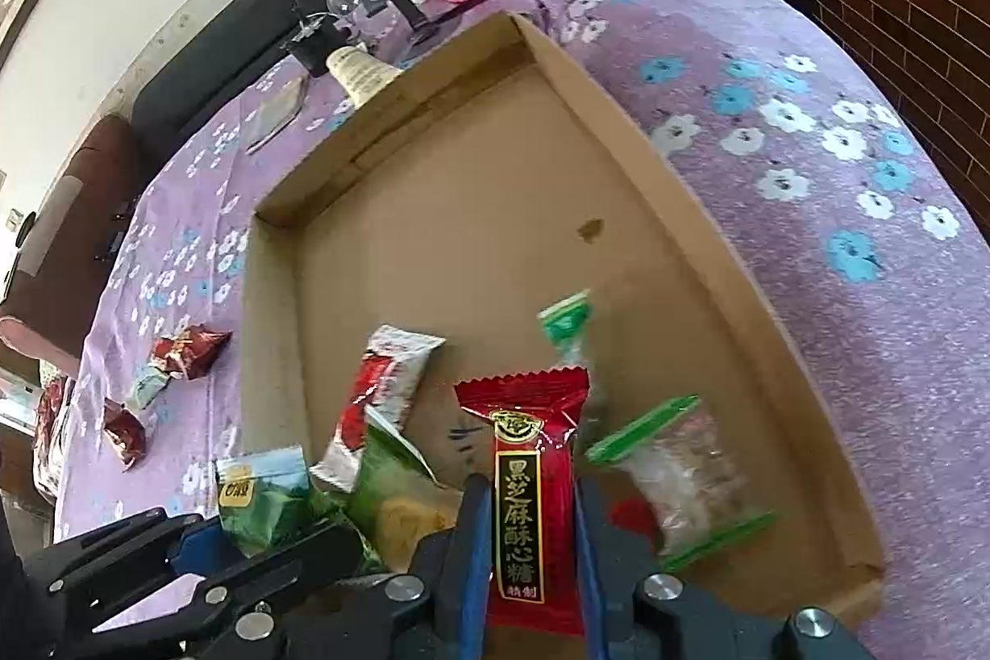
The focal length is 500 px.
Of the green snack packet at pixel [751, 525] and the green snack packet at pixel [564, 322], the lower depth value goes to the green snack packet at pixel [751, 525].
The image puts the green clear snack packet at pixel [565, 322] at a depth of 7 in.
